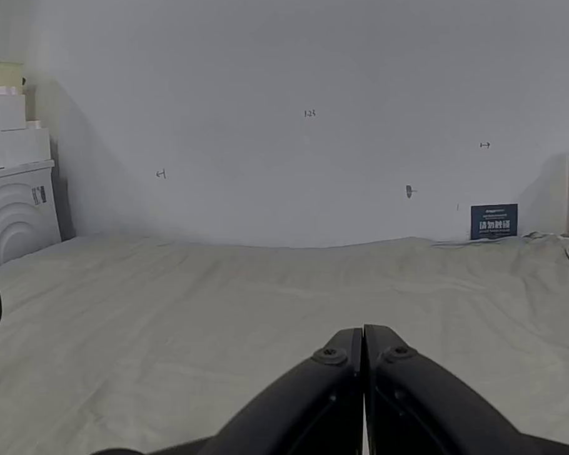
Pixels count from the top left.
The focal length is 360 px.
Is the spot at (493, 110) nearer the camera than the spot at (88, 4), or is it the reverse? the spot at (493, 110)
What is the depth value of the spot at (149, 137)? The depth is 1381 millimetres.
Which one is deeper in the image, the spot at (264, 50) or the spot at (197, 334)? It's the spot at (264, 50).
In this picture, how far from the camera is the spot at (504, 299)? Depth: 649 millimetres.
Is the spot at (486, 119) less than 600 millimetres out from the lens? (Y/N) N.
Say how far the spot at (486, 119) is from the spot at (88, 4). Around 1808 millimetres, point to point.
